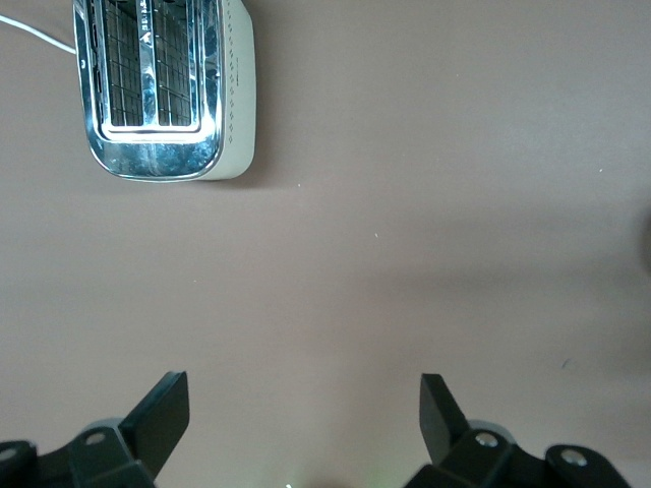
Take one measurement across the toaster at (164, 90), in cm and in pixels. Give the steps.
Real span ~ 19.9 cm
Edge pixels: (80, 90), (254, 90)
Span in the image = 254 - 80 = 174 px
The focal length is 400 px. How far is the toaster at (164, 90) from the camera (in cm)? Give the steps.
Distance = focal length * real span / span in the image = 400 * 19.9 / 174 = 45.7 cm
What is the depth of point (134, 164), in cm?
42.4
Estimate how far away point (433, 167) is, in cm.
58.5
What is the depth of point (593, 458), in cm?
9.7
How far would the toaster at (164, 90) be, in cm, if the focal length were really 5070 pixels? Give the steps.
Distance = focal length * real span / span in the image = 5070 * 19.9 / 174 = 579.8 cm
